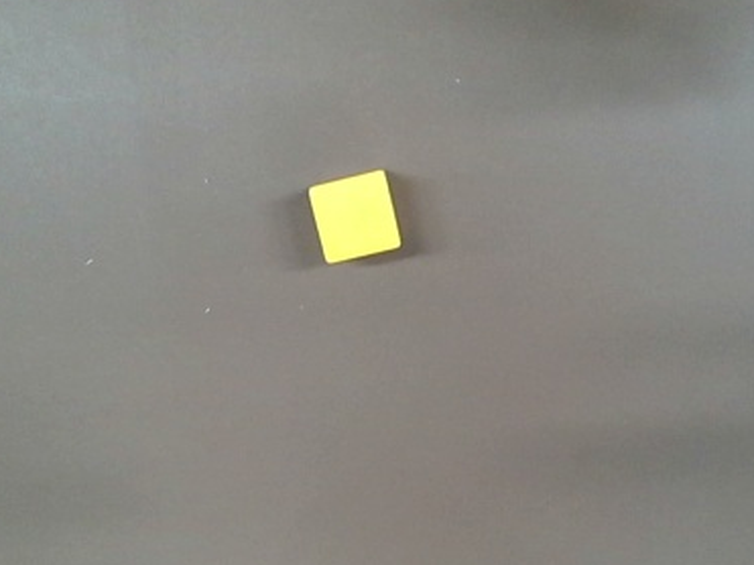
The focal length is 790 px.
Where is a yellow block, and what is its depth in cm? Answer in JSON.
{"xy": [358, 214], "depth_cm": 49.9}
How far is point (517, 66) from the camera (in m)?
0.518
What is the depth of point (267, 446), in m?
0.591
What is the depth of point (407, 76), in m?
0.521
